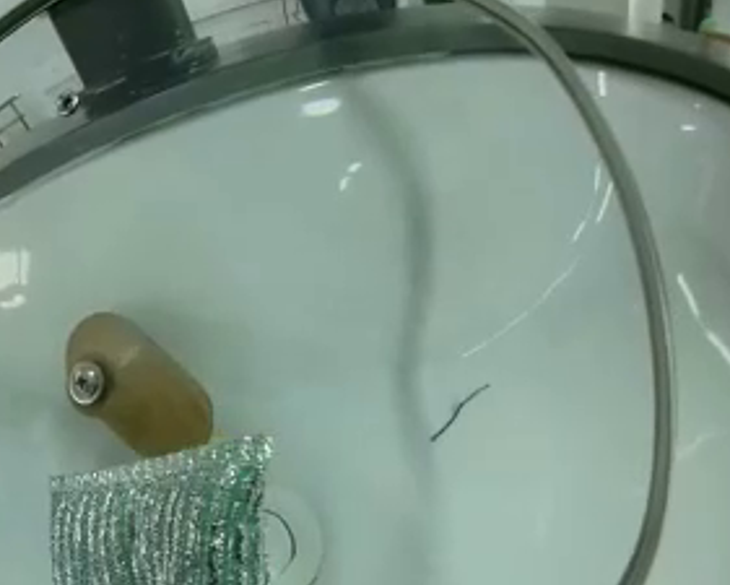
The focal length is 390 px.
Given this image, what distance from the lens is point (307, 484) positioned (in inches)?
6.00

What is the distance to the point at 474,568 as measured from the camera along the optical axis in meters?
0.163

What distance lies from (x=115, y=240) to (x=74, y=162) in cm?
3.5

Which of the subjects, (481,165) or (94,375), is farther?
(481,165)

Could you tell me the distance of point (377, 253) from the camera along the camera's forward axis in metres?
0.167

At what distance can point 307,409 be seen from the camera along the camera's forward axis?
16.0 cm

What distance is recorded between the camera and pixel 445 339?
18.0 centimetres

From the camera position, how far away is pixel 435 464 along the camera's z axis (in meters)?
0.170

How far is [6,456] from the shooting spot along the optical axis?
0.115m

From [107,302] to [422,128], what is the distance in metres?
0.138

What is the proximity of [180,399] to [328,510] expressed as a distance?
0.083m

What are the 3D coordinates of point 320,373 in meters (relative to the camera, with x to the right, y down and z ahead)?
(-0.017, 0.033, 0.163)

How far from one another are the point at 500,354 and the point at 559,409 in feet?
0.135

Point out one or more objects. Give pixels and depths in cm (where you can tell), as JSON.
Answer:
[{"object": "silvery-green scrub cloth", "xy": [162, 547]}, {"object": "glass", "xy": [476, 284]}, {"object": "knob", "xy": [141, 383], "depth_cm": 11.0}]

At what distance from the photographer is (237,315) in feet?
0.498

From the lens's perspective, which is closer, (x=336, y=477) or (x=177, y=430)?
(x=177, y=430)

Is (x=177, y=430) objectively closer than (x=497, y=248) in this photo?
Yes

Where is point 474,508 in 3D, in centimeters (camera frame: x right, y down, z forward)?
(5.6, 9.3, 16.9)
